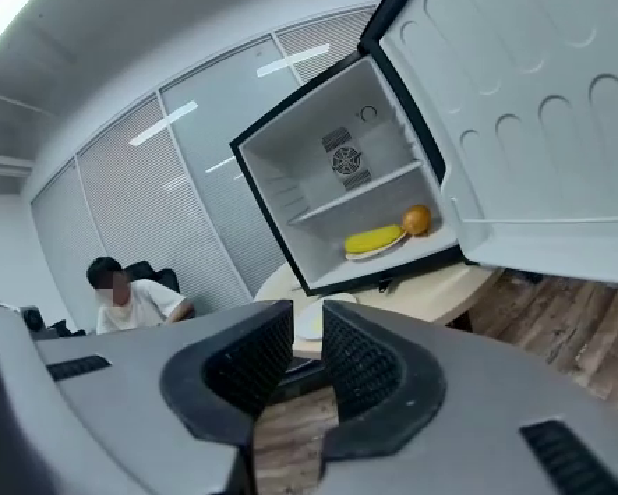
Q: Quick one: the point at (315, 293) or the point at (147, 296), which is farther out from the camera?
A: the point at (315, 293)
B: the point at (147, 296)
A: B: the point at (147, 296)
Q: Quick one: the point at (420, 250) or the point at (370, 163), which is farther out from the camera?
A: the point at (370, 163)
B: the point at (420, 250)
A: A: the point at (370, 163)
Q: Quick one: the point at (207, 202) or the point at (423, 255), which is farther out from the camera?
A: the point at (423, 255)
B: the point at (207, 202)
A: B: the point at (207, 202)
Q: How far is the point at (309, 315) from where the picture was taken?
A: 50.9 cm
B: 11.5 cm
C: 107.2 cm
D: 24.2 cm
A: A: 50.9 cm
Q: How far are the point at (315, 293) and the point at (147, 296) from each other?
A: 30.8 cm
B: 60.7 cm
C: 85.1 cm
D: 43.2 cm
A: C: 85.1 cm
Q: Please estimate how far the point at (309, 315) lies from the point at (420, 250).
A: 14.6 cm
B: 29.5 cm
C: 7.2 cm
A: B: 29.5 cm
